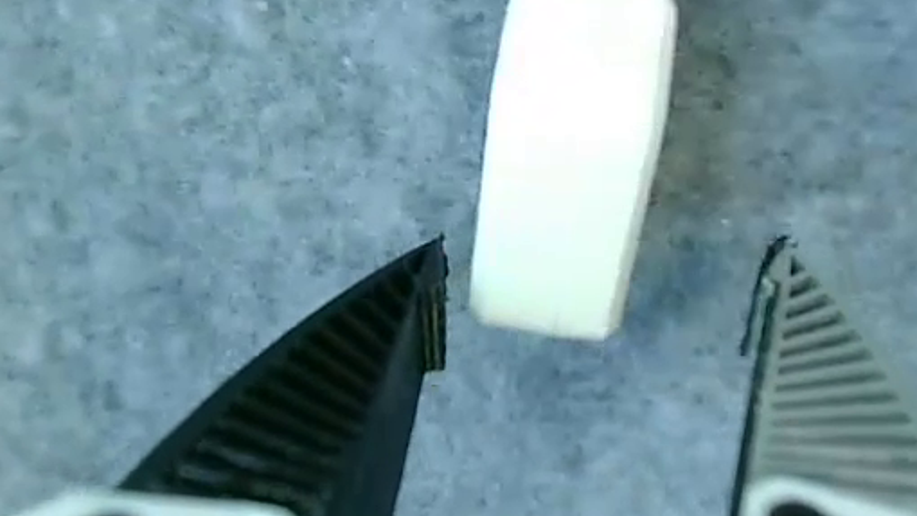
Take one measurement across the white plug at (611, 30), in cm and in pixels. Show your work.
Actual size ≈ 2.1 cm
Edges: (506, 16), (677, 39)
Size in pixels = √((677 − 506)² + (39 − 16)²) = 173 px
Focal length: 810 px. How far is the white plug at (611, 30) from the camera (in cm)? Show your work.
Distance = focal length × actual size / size in pixels = 810 × 2.1 / 173 = 9.8 cm
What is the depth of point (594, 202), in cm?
10.5
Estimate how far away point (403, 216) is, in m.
0.138
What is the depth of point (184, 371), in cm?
15.7
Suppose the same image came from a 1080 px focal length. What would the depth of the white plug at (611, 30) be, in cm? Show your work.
Distance = focal length × actual size / size in pixels = 1080 × 2.1 / 173 = 13.1 cm
